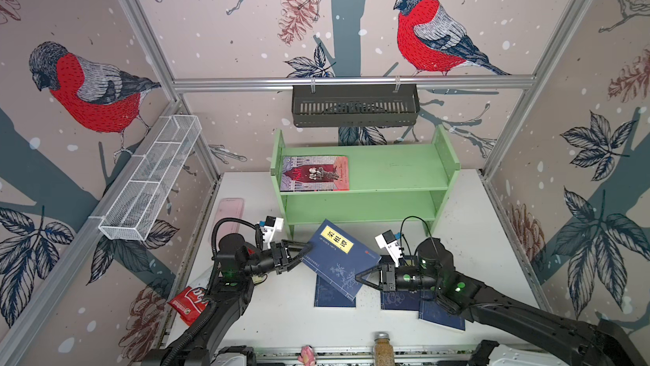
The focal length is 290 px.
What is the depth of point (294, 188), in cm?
80.6
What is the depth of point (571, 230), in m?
0.808
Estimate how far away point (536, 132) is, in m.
0.976
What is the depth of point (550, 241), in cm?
89.1
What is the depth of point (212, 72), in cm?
93.9
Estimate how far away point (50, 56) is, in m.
0.577
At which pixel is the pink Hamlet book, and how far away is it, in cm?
(297, 174), 83.8 cm
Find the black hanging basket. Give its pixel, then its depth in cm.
(325, 108), 107.3 cm
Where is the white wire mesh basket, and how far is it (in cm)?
(131, 217), 70.4 cm
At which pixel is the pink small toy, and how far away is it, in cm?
(307, 357), 75.9 cm
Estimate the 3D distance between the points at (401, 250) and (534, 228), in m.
0.577
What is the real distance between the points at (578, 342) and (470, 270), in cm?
51.7
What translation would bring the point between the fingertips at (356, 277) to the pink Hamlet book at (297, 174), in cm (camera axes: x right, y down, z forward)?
-16.3, -26.9, 12.7
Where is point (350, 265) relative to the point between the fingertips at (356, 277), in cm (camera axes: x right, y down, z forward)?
-1.4, -2.7, 1.5
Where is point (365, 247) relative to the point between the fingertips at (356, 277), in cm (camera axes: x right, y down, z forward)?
2.3, -7.3, 1.6
